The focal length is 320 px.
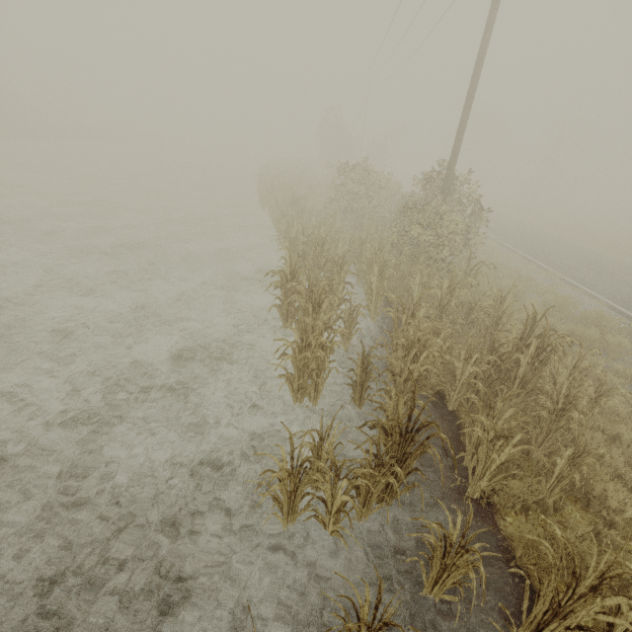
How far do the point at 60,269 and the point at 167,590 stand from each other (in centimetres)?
909

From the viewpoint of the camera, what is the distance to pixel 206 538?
142 inches

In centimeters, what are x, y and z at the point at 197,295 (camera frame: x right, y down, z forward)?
(-325, -56, 870)

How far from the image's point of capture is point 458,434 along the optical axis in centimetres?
533

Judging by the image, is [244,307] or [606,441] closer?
[606,441]

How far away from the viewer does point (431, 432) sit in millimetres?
5328

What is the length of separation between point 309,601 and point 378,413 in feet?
9.54

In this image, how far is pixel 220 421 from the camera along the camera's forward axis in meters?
5.08

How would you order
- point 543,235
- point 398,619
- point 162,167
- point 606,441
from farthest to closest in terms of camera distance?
point 162,167
point 543,235
point 606,441
point 398,619

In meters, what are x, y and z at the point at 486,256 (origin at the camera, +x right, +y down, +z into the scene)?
(7.86, -2.76, 14.58)

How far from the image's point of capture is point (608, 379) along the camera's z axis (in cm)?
682

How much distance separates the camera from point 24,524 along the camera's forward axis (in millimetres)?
3469

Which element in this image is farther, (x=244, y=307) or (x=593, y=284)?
(x=593, y=284)

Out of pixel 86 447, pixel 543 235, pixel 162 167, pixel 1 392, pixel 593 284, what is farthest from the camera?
pixel 162 167

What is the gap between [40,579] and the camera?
3.09 metres

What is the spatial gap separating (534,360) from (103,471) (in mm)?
6499

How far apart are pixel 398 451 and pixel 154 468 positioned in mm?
3203

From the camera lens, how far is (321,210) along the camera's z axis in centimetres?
1583

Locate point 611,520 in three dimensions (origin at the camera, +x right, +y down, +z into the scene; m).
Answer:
(3.85, 2.67, 4.12)

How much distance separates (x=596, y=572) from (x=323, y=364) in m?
3.51

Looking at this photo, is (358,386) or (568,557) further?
(358,386)

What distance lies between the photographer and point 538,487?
166 inches
